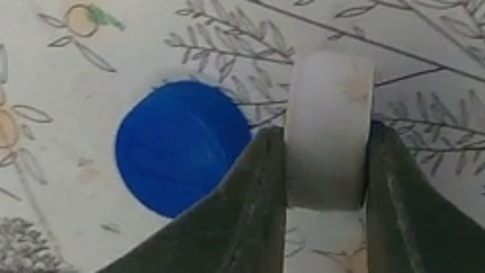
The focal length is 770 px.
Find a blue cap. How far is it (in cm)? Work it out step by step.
Location: (186, 135)
Edges: (130, 191), (225, 95)
Apparent size = sqrt((225 - 130)^2 + (191 - 95)^2) = 135 px
True size: about 3.1 cm
Distance from the camera = focal length * true size / apparent size = 770 * 3.1 / 135 = 17.7 cm
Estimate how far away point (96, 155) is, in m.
0.189
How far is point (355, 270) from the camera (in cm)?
17.8
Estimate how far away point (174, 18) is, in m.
0.173
